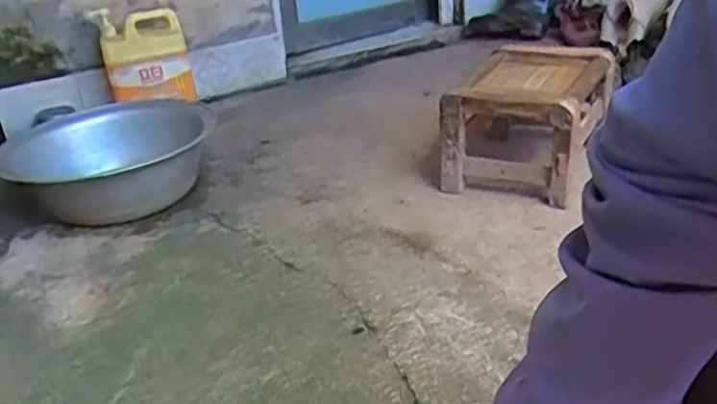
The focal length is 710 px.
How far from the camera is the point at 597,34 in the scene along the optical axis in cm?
192.8

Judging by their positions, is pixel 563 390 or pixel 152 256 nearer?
pixel 563 390

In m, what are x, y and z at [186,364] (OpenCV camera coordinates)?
(-0.225, 0.212, 0.927)

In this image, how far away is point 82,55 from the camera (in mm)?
1748

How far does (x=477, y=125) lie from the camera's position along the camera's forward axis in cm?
135.1

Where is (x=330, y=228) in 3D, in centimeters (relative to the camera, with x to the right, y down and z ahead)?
(-4.8, 4.5, 120.0)

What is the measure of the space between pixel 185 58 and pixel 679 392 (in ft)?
5.191

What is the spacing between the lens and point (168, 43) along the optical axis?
166.7 cm

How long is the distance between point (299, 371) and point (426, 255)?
1.033 feet

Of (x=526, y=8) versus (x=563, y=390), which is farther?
(x=526, y=8)

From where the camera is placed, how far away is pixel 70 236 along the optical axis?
1.278 metres

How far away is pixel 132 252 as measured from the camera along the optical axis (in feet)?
3.922

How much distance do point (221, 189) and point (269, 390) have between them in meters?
0.596

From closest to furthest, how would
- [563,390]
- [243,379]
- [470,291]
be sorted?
[563,390]
[243,379]
[470,291]

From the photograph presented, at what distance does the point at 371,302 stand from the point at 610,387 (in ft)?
2.313

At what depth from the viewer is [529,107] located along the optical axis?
1.157m

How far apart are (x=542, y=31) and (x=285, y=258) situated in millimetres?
1347

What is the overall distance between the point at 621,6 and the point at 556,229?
0.982 metres

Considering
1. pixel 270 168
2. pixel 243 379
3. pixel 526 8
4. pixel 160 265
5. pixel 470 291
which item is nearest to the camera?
pixel 243 379

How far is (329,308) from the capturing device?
3.283 feet

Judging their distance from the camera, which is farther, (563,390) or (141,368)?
(141,368)

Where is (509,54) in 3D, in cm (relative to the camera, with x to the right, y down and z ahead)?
(29.6, -28.9, 138.5)

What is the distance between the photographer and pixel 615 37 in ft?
6.067
